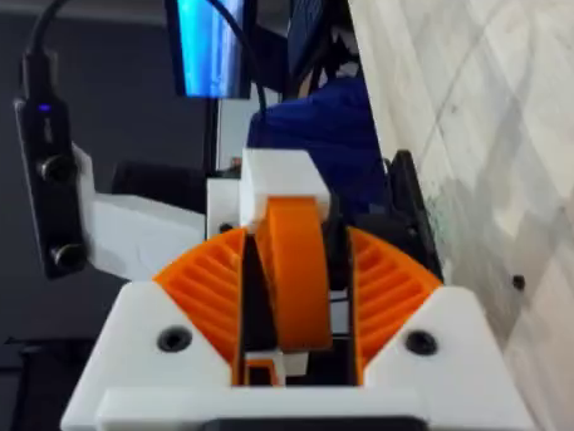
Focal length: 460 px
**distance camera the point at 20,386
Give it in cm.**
120cm

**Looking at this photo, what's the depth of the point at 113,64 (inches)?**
81in

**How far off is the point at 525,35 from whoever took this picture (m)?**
0.30m

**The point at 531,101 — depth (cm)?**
29cm

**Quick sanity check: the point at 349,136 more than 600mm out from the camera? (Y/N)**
Y

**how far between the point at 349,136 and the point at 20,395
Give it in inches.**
49in

